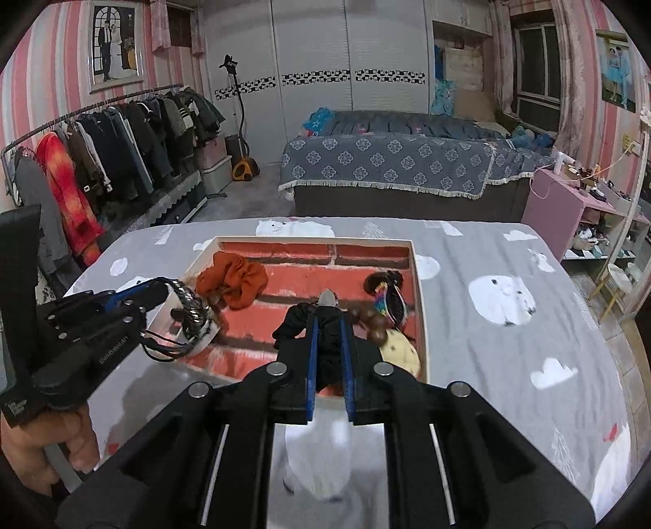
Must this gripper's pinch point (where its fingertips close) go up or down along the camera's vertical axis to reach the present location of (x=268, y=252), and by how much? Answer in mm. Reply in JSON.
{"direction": "up", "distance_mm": 47}

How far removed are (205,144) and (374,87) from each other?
7.081 feet

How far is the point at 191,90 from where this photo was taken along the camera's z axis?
1.838 m

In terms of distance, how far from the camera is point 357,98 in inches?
107.16

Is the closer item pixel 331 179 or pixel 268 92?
pixel 331 179

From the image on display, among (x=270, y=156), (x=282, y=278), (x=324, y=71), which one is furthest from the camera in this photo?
(x=270, y=156)

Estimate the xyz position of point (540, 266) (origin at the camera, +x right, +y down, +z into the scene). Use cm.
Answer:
(36.8, 1.2, 31.1)

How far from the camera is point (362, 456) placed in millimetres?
169

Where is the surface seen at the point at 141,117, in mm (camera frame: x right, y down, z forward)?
(-1311, -1013, 1223)

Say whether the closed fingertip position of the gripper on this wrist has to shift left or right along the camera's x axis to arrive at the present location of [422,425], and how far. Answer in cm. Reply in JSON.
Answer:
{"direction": "right", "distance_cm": 2.2}

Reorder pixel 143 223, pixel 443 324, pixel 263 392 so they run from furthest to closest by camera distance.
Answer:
pixel 143 223 → pixel 443 324 → pixel 263 392

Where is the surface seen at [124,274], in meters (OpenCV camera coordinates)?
(-0.419, 0.031, 0.401)

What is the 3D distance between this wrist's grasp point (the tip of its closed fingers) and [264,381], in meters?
0.065

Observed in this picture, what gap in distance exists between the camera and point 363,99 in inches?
107.19

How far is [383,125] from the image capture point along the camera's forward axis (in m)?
2.470

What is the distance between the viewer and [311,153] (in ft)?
4.337

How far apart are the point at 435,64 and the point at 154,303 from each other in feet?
12.122

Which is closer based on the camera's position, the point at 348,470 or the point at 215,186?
the point at 348,470

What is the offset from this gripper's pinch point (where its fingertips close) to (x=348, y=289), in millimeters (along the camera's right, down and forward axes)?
(30, 5, 206)

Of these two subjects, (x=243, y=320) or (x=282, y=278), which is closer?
(x=243, y=320)

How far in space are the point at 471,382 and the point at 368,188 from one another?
1.336 meters

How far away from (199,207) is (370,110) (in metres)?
2.371

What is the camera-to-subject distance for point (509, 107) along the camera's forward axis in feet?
6.663

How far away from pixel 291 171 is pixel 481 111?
2950 millimetres

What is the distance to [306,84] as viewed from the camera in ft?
8.701

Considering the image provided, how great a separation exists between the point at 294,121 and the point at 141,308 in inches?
133.68

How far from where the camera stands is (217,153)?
258.4 cm
